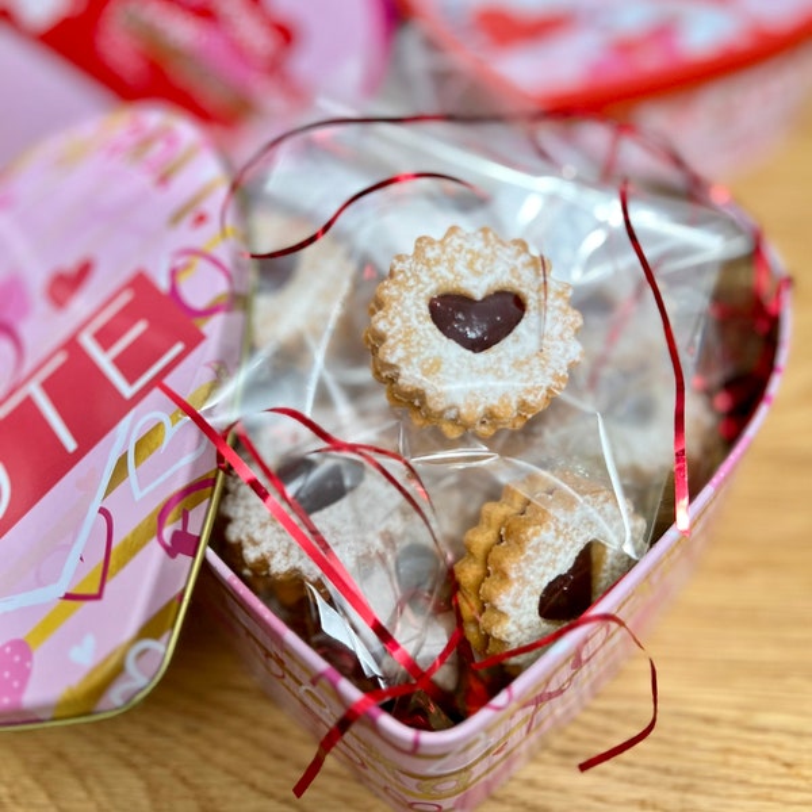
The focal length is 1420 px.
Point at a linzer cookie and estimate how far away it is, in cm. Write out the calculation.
Position in the image: (472, 332)
Opposite edges: (370, 313), (581, 353)
Size in the image = √((581 - 370)² + (353 - 313)²) = 215 px
True size ≈ 4.7 cm
Distance from the camera = focal length × true size / size in the image = 1420 × 4.7 / 215 = 31.0 cm
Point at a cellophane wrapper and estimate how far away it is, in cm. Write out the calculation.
Position in the image: (420, 472)
Opposite edges: (290, 624), (647, 142)
Size in the image = √((647 - 290)² + (624 - 142)²) = 600 px
True size ≈ 14.2 cm
Distance from the camera = focal length × true size / size in the image = 1420 × 14.2 / 600 = 33.6 cm
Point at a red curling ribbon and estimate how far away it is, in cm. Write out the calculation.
Position in the image: (675, 366)
Opposite edges: (627, 179), (689, 531)
Size in the image = √((689 - 627)² + (531 - 179)²) = 357 px
True size ≈ 7.7 cm
Distance from the camera = focal length × true size / size in the image = 1420 × 7.7 / 357 = 30.6 cm
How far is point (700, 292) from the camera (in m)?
0.346
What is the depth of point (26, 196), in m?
0.386
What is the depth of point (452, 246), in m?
0.316
